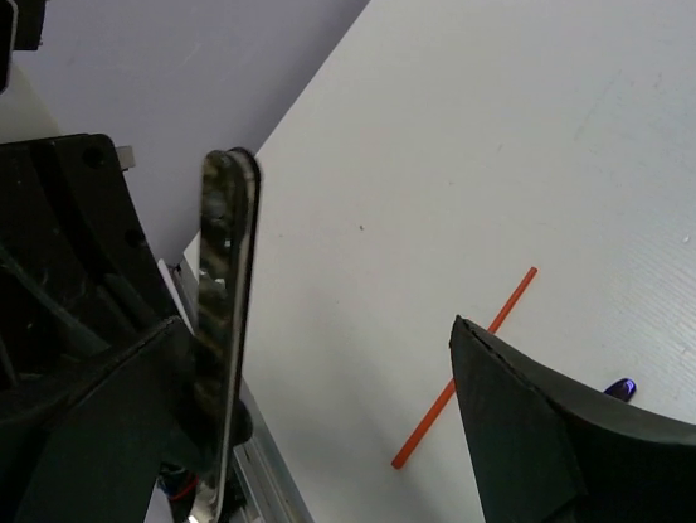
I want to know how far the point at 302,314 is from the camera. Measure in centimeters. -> 51.2
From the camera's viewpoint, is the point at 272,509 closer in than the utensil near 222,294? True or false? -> False
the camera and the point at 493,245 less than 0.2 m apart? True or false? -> False
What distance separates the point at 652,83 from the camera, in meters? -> 0.370
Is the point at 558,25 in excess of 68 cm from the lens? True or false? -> False
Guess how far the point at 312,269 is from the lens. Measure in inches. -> 20.8
